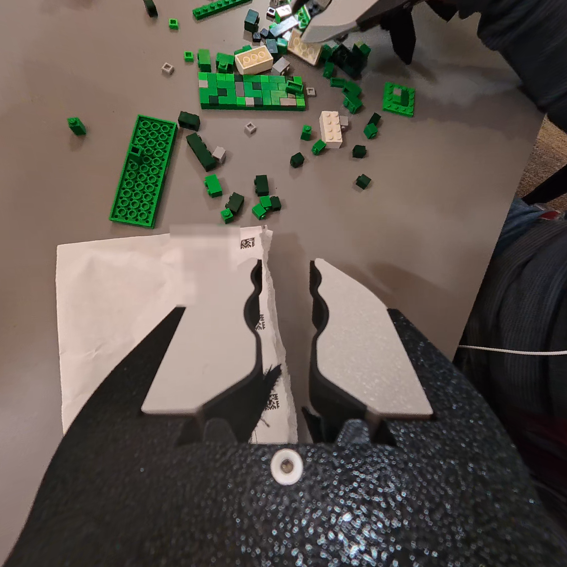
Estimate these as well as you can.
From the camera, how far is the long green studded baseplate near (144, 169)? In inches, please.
Somewhere near 8.7 in.
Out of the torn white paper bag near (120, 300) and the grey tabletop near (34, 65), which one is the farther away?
The grey tabletop is the farther one.
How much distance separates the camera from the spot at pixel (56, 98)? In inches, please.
8.8 in, roughly.
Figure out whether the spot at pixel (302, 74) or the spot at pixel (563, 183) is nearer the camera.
The spot at pixel (302, 74), by the look of it.
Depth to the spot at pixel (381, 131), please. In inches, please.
It's roughly 10.5 in from the lens.
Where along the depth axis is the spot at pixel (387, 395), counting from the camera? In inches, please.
I'd say 2.6 in.
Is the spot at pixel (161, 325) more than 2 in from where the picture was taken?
yes
